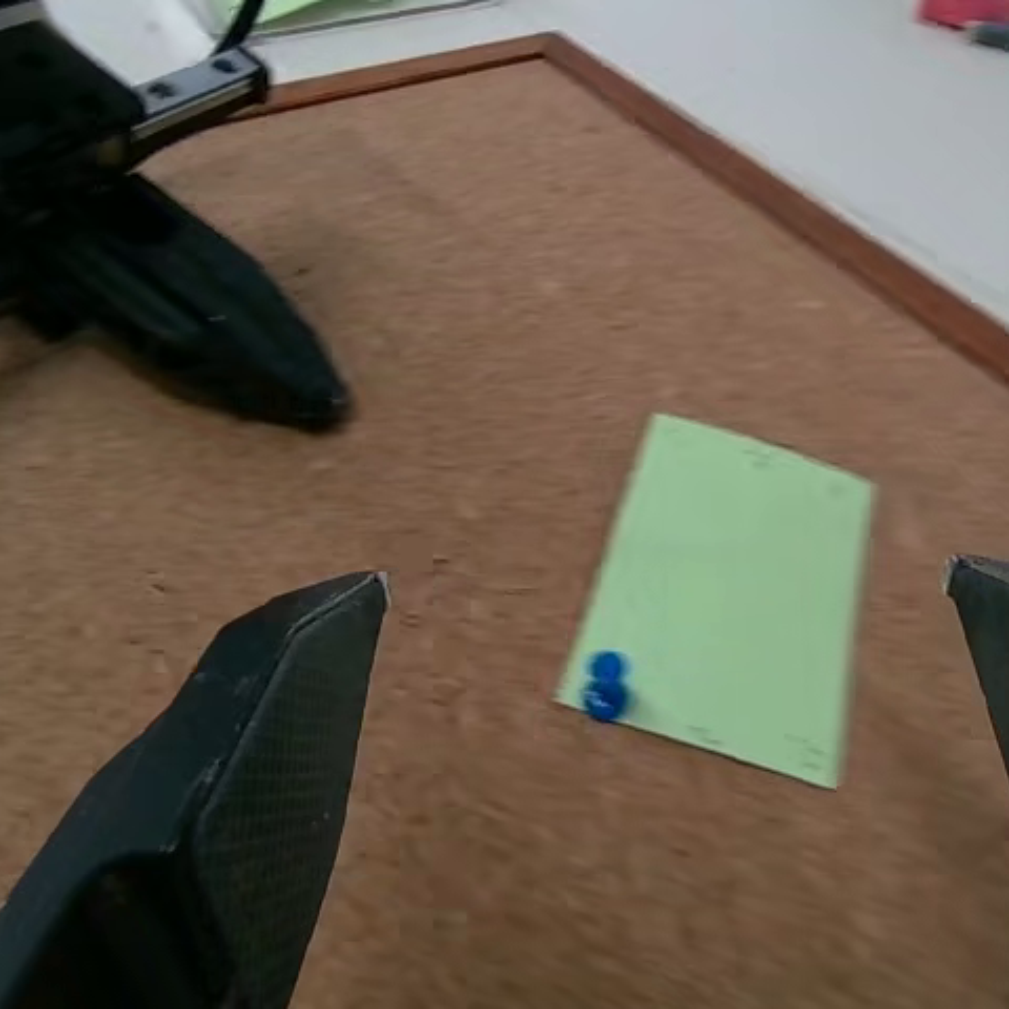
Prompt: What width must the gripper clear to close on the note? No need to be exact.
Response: 5 centimetres wide.

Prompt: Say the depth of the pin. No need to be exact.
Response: The depth is 14 centimetres.

